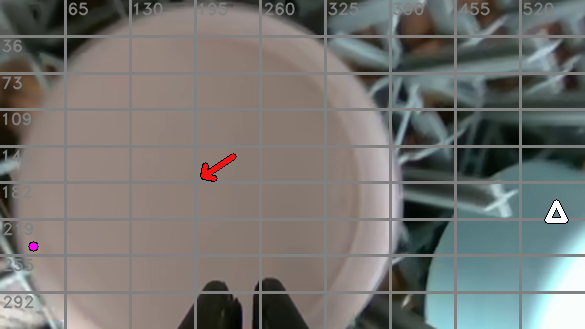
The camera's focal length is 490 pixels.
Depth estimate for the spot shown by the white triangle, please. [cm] 19.3 cm or so.
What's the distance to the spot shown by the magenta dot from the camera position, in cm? Somewhere near 12.8 cm.
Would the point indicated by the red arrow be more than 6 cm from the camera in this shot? Yes
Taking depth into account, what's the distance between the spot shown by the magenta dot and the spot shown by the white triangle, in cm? Around 17.9 cm.
